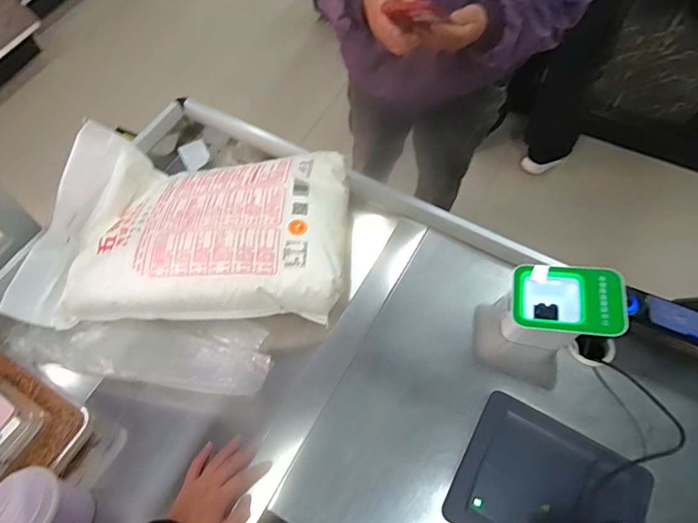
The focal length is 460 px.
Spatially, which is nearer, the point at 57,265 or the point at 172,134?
the point at 57,265

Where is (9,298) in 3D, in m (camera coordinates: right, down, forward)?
(-0.574, 0.062, 0.713)

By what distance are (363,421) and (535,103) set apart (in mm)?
1696

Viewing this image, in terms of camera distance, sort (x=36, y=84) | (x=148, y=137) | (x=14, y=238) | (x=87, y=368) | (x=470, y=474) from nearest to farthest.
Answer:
(x=470, y=474)
(x=87, y=368)
(x=14, y=238)
(x=148, y=137)
(x=36, y=84)

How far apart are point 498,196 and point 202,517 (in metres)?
1.859

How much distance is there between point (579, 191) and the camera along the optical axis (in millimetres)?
1975

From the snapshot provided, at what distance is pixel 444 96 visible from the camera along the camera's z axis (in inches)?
41.05

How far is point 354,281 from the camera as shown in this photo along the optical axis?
0.781m

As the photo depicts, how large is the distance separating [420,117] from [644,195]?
1.166 m

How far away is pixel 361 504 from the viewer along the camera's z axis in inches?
24.11

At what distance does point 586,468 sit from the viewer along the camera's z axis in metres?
0.648

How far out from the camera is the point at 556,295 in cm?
74.7

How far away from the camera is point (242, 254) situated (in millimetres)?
703

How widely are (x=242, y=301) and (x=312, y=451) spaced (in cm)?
24.5

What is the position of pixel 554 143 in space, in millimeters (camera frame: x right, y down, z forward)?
(819, -473, 1967)

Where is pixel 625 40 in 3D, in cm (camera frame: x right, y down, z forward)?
(100.1, -80.5, 182.5)

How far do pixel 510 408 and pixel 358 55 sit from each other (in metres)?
0.766

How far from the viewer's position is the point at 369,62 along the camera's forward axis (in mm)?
993

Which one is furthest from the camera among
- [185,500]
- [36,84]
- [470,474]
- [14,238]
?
[36,84]

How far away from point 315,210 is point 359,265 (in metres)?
0.127

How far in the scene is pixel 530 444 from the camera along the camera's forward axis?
65.5 centimetres

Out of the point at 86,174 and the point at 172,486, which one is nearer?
the point at 172,486

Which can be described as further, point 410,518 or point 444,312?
point 444,312
